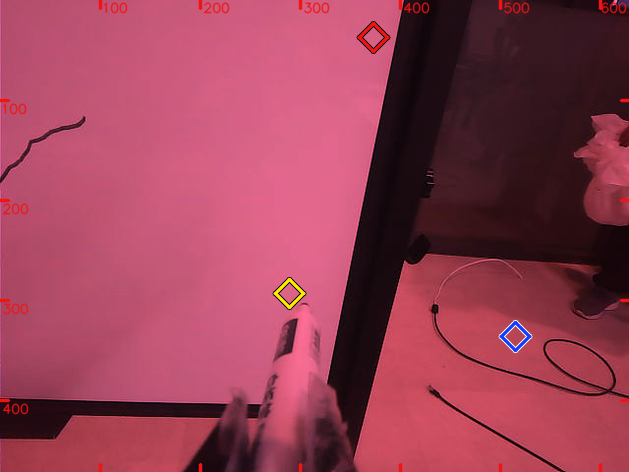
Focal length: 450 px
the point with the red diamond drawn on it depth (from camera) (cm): 27.2
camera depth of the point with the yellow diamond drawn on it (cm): 34.9
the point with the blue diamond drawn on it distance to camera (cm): 170.0
